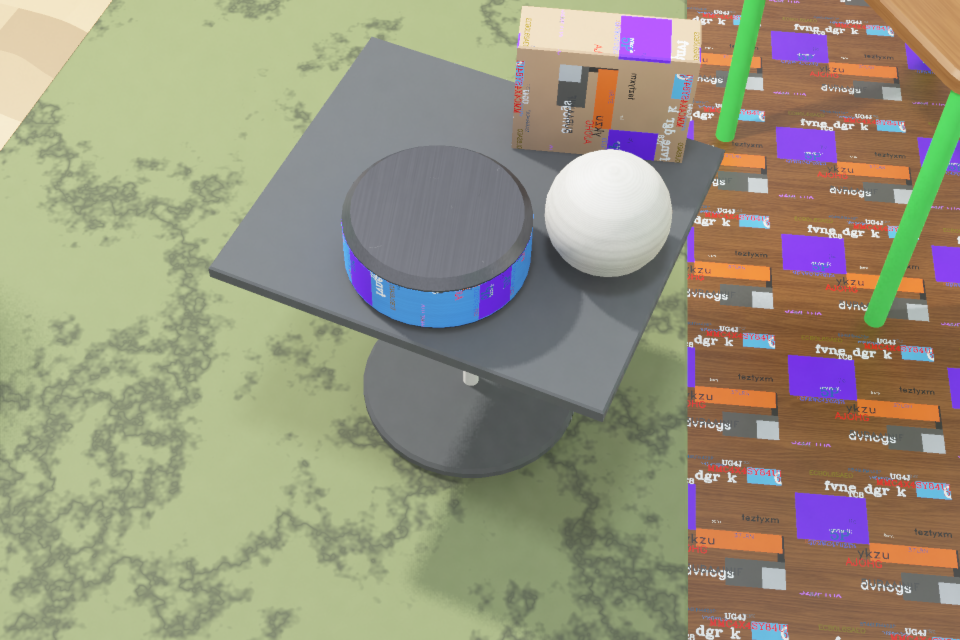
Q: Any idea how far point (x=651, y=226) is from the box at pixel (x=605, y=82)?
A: around 8.2 centimetres
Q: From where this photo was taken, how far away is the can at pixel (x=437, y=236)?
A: around 64.3 centimetres
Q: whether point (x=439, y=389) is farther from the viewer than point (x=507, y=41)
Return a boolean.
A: false
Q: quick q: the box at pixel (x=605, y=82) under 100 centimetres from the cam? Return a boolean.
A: true
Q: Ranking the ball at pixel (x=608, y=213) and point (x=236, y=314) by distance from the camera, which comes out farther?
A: point (x=236, y=314)
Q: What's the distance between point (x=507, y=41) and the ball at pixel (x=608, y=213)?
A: around 38.6 centimetres
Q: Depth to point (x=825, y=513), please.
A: around 182.6 centimetres
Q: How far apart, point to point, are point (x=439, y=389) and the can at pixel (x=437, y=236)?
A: around 18.5 centimetres
